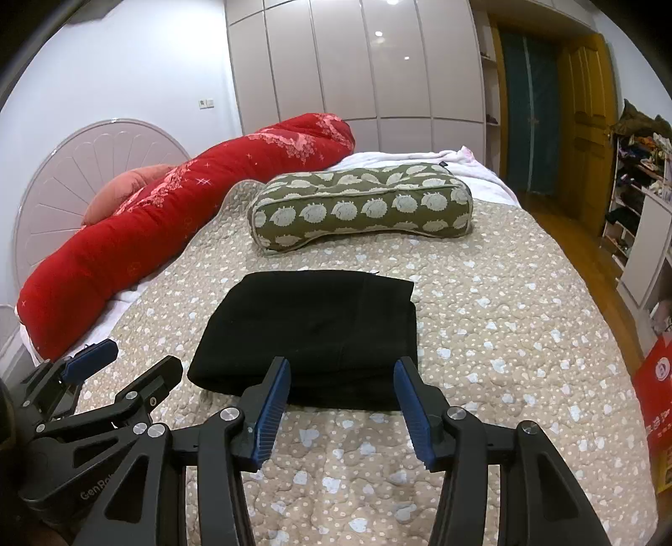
Q: Where along the depth axis is the glossy wardrobe doors at (357,76), counting from the camera? Tell me briefly.
A: From the lens, the glossy wardrobe doors at (357,76) is about 143.9 centimetres away.
Q: Does pixel (191,368) appear closer to the camera than pixel (181,455) in this picture? (Y/N)
A: N
Q: Which of these two is further from the camera: pixel (462,416), pixel (265,144)? Tell me briefly.
A: When pixel (462,416) and pixel (265,144) are compared by camera distance, the farther is pixel (265,144).
